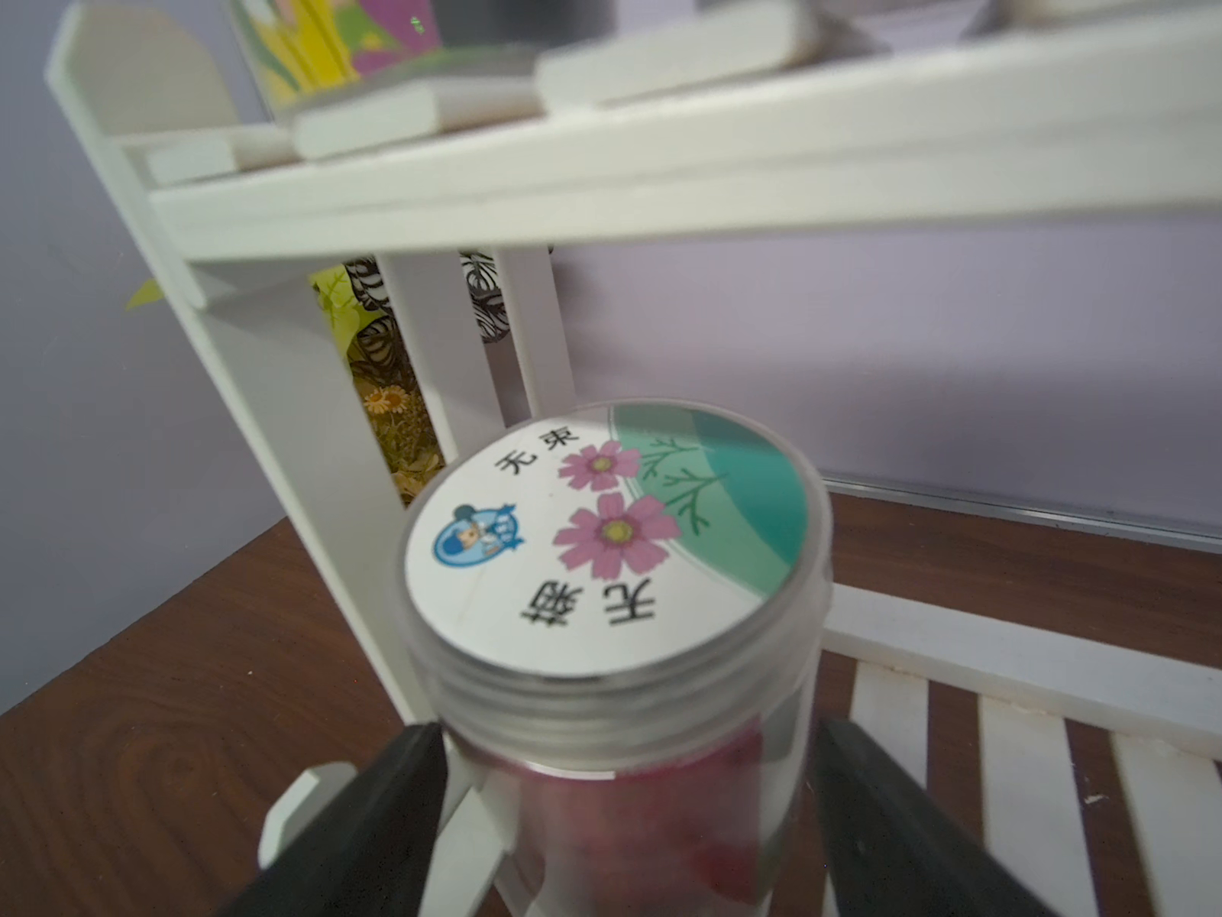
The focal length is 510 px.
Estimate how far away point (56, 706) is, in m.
0.402
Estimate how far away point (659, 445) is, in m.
0.115
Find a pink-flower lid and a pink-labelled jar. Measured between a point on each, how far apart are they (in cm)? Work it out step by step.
Pink-flower lid: at (602, 539), depth: about 9.4 cm
Pink-labelled jar: at (612, 603), depth: about 8.2 cm
Gap in the image plane: about 0.8 cm
Depth gap = 9.4 - 8.2 = 1.2 cm
Total distance = sqrt(gap in the image plane^2 + depth gap^2) = sqrt(0.8^2 + 1.2^2) = 1.4 cm
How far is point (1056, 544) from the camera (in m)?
0.365
